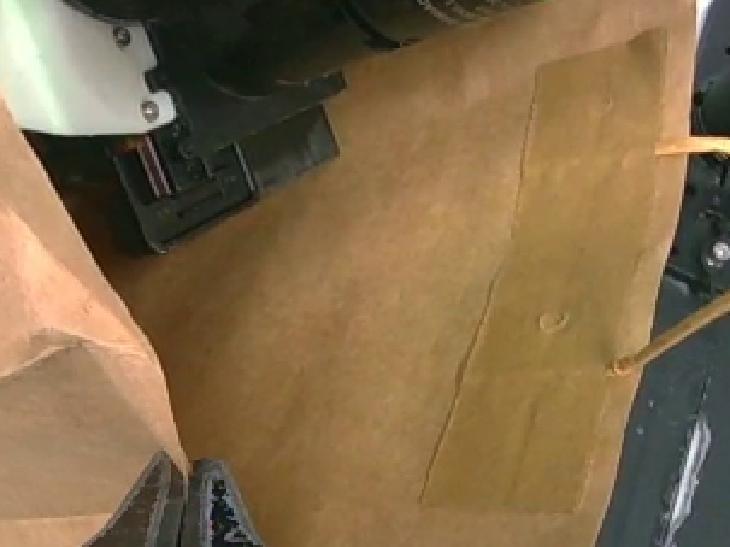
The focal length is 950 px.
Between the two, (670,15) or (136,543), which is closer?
(136,543)

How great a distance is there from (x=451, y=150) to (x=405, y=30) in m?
0.068

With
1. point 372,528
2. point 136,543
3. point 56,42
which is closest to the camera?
point 136,543

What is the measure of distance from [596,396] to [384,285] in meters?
0.069

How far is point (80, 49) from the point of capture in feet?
0.726

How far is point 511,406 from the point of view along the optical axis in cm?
26.4

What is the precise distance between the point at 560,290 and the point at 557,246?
0.013 m

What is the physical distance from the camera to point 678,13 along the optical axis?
0.281 meters

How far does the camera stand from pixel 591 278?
0.273 meters

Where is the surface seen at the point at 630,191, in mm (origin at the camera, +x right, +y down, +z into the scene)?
(72, -22, 277)

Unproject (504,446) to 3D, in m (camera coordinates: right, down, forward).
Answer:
(0.037, 0.047, 0.259)

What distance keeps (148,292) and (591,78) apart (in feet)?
0.487

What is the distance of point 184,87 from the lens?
0.827ft

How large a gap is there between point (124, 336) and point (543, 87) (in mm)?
198

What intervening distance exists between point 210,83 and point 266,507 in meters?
0.120

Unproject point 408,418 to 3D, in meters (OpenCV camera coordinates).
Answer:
(0.012, 0.041, 0.269)

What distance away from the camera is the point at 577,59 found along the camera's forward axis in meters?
0.290

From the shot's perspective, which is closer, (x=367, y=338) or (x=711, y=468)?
(x=367, y=338)

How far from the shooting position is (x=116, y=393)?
13.0 cm

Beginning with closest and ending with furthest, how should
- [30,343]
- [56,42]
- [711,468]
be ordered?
1. [30,343]
2. [56,42]
3. [711,468]

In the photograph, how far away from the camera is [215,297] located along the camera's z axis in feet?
0.976

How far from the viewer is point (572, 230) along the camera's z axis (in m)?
0.279

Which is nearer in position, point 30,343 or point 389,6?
point 30,343
